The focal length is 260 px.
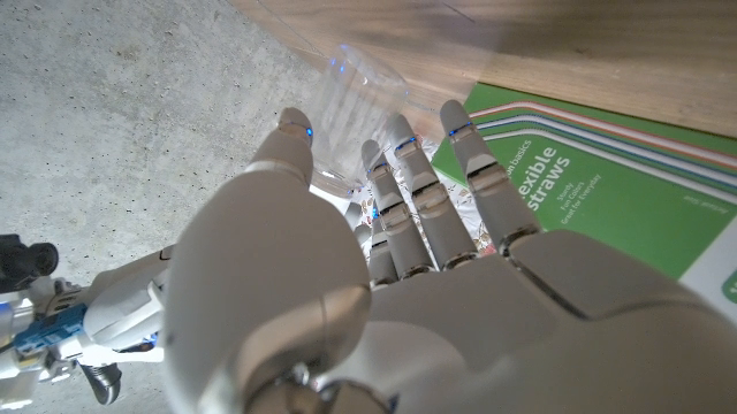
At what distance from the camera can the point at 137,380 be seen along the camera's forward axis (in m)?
0.868

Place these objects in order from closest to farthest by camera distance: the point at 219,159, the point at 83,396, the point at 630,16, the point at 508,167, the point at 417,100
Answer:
the point at 630,16 < the point at 508,167 < the point at 417,100 < the point at 219,159 < the point at 83,396

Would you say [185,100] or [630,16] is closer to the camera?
[630,16]

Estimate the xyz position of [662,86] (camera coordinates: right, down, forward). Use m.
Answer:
(0.139, -0.054, 0.119)

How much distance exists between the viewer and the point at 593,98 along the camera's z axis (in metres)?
0.154

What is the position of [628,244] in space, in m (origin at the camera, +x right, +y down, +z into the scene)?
(0.145, 0.015, 0.139)

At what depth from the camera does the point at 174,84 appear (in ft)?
1.821

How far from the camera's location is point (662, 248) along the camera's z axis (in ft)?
0.427

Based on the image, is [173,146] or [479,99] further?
[173,146]

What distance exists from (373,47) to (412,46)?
3.02 inches

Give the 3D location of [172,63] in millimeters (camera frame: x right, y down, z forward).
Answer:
(-401, -291, 538)

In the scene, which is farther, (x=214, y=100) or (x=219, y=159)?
(x=219, y=159)

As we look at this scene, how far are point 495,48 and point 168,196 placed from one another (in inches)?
29.84

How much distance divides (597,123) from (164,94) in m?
0.721

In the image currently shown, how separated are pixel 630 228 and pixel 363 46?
29.4 cm

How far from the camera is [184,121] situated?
1.952 feet

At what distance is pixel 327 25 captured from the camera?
0.312m

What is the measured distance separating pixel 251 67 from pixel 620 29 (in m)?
0.685

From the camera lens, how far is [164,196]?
2.113 feet

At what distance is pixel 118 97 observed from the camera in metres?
0.517

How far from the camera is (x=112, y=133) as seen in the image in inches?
21.17

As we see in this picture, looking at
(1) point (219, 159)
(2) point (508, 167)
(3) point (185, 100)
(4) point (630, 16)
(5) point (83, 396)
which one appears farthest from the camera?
(5) point (83, 396)

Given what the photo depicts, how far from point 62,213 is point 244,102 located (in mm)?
445
